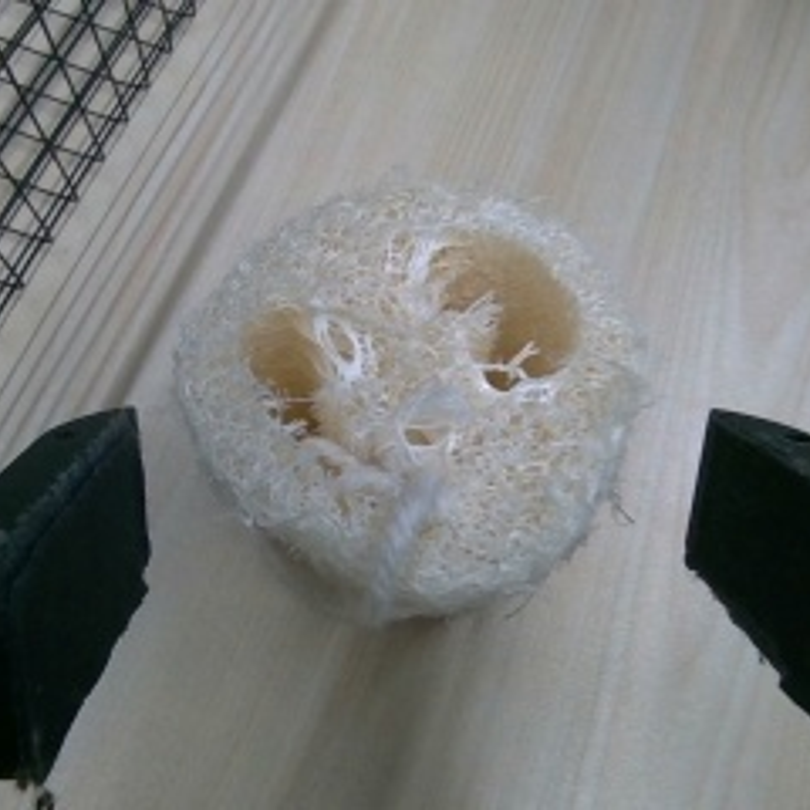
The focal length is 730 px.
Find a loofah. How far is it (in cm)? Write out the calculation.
Pixel: (410, 379)
Opposite edges: (269, 241), (578, 538)
Apparent span = √((578 − 269)² + (538 − 241)²) = 429 px
Actual span ≈ 5.9 cm
Distance = focal length × actual span ÷ apparent span = 730 × 5.9 ÷ 429 = 10.0 cm
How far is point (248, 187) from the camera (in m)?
0.192
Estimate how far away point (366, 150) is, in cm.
19.7
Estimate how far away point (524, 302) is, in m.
0.102
